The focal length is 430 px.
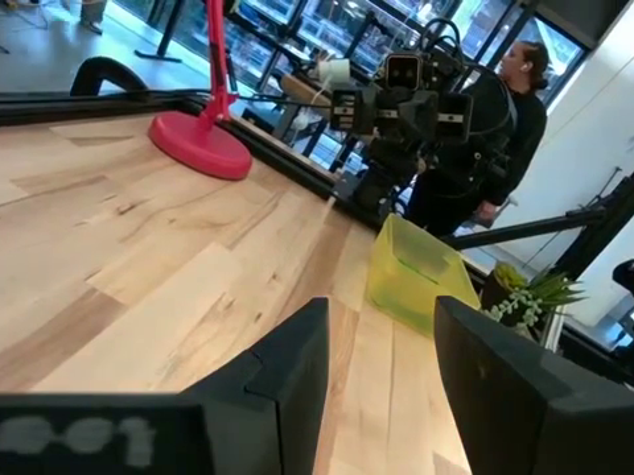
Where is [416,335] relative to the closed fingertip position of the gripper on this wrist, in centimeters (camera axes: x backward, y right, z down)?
(-39.5, 10.2, 9.8)

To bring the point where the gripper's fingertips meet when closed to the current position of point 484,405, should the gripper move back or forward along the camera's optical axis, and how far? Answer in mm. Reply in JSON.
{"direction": "back", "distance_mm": 32}

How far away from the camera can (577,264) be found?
2.327 ft

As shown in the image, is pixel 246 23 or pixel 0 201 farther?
pixel 246 23

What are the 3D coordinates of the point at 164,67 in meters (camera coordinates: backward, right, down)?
(-4.271, -1.475, -1.650)

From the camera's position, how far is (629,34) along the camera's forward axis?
3.70m

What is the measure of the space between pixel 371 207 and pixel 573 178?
13.457 ft

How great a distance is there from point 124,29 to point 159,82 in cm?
134.9

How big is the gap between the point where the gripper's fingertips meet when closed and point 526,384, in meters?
0.05

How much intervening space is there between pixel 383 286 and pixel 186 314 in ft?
0.79

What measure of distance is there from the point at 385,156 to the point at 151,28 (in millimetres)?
4877

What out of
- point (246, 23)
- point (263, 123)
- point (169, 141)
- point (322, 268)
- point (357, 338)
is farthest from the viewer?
point (246, 23)

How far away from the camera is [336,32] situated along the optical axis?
3.83 metres

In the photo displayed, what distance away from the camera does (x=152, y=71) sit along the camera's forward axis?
3.91 m

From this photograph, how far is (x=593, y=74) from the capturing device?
3835mm

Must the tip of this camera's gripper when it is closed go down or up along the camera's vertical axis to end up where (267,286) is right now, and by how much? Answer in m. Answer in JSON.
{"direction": "down", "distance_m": 0.030}

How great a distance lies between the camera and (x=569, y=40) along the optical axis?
405.0cm

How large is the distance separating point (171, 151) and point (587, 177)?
445.9cm

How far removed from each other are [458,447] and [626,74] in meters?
4.68

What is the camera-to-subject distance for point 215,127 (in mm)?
691

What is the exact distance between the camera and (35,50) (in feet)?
10.01

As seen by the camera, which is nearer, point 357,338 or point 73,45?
point 357,338

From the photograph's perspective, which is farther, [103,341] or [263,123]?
[263,123]

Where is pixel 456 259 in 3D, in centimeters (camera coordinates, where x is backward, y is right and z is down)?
(-62.7, 20.9, 3.3)

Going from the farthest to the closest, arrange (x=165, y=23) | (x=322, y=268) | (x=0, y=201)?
(x=165, y=23)
(x=322, y=268)
(x=0, y=201)

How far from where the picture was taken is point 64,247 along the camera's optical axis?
1.115 feet

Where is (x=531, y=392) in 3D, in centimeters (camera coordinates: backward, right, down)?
(-6.1, 3.2, 2.3)
